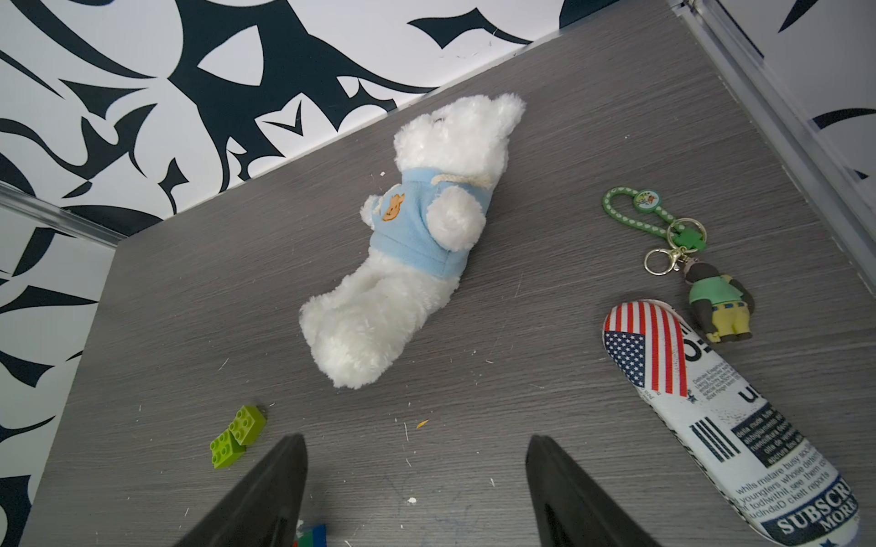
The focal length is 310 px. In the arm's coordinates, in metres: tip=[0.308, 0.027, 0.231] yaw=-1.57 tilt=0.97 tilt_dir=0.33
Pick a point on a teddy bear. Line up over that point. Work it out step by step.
Teddy bear: pixel (360, 322)
Where the gripper would land: (525, 436)
Offset right in the picture ≈ -0.094 m
Offset up in the picture ≈ 0.074 m
Picture right, in the arm's axes = (cos(yaw), sin(yaw)) = (cos(-1.57), sin(-1.57)) = (0.001, -1.000)
Picture up, in the arm's axes = (-sin(yaw), cos(yaw)) = (1.000, 0.001)
Move = offset right × picture right + offset up × picture up = -0.094 × (0.001, -1.000) + 0.074 × (1.000, 0.001) = (0.074, 0.094) m
Goal = tip + move = (0.308, 0.027) + (0.074, 0.094) = (0.382, 0.121) m
Length of the move = √(0.074² + 0.094²) = 0.120 m
Lined up already (within 0.02 m)? 0.120 ≥ 0.02, so no
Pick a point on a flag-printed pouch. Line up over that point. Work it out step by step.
Flag-printed pouch: pixel (780, 483)
Where the gripper would land: (525, 436)
Offset right in the picture ≈ 0.153 m
Offset up in the picture ≈ -0.020 m
Picture right, in the arm's axes = (cos(yaw), sin(yaw)) = (cos(-1.57), sin(-1.57)) = (0.001, -1.000)
Picture up, in the arm's axes = (-sin(yaw), cos(yaw)) = (1.000, 0.001)
Move = offset right × picture right + offset up × picture up = 0.153 × (0.001, -1.000) + (-0.020) × (1.000, 0.001) = (-0.020, -0.153) m
Goal = tip + move = (0.308, 0.027) + (-0.020, -0.153) = (0.288, -0.126) m
Length of the move = √((-0.020)² + (-0.153)²) = 0.154 m
Lined up already (within 0.02 m)? 0.154 ≥ 0.02, so no
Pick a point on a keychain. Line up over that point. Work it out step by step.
Keychain: pixel (722, 302)
Where the gripper would land: (525, 436)
Offset right in the picture ≈ 0.162 m
Offset up in the picture ≈ 0.091 m
Picture right, in the arm's axes = (cos(yaw), sin(yaw)) = (cos(-1.57), sin(-1.57)) = (0.001, -1.000)
Picture up, in the arm's axes = (-sin(yaw), cos(yaw)) = (1.000, 0.001)
Move = offset right × picture right + offset up × picture up = 0.162 × (0.001, -1.000) + 0.091 × (1.000, 0.001) = (0.091, -0.162) m
Goal = tip + move = (0.308, 0.027) + (0.091, -0.162) = (0.399, -0.135) m
Length of the move = √(0.091² + (-0.162)²) = 0.186 m
Lined up already (within 0.02 m)? 0.186 ≥ 0.02, so no
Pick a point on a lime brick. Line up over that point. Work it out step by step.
Lime brick: pixel (247, 424)
Where the gripper would land: (525, 436)
Offset right in the picture ≈ -0.326 m
Offset up in the picture ≈ 0.007 m
Picture right, in the arm's axes = (cos(yaw), sin(yaw)) = (cos(-1.57), sin(-1.57)) = (0.001, -1.000)
Picture up, in the arm's axes = (-sin(yaw), cos(yaw)) = (1.000, 0.001)
Move = offset right × picture right + offset up × picture up = -0.326 × (0.001, -1.000) + 0.007 × (1.000, 0.001) = (0.007, 0.326) m
Goal = tip + move = (0.308, 0.027) + (0.007, 0.326) = (0.315, 0.353) m
Length of the move = √(0.007² + 0.326²) = 0.326 m
Lined up already (within 0.02 m)? 0.326 ≥ 0.02, so no
